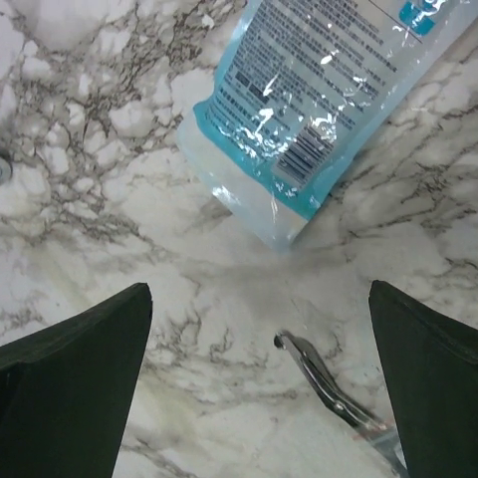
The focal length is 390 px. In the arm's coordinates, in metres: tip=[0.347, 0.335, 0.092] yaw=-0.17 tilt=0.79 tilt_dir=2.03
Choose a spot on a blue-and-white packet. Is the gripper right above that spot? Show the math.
Blue-and-white packet: pixel (323, 90)
Going straight down, the gripper lands at: (334, 247)
Offset right in the image ≈ -0.002 m
Offset up in the image ≈ 0.078 m
Image right, in the arm's axes = (cos(yaw), sin(yaw)) = (cos(-0.17), sin(-0.17)) = (0.986, -0.169)
Image up, in the arm's axes = (-sin(yaw), cos(yaw)) = (0.169, 0.986)
Move = offset right × image right + offset up × image up = -0.002 × (0.986, -0.169) + 0.078 × (0.169, 0.986) = (0.011, 0.077) m
New position = tip + move = (0.347, 0.335) + (0.011, 0.077) = (0.358, 0.412) m
Distance to move = √(0.011² + 0.077²) = 0.078 m
Lined up (within 0.02 m)? 0.078 ≥ 0.02, so no
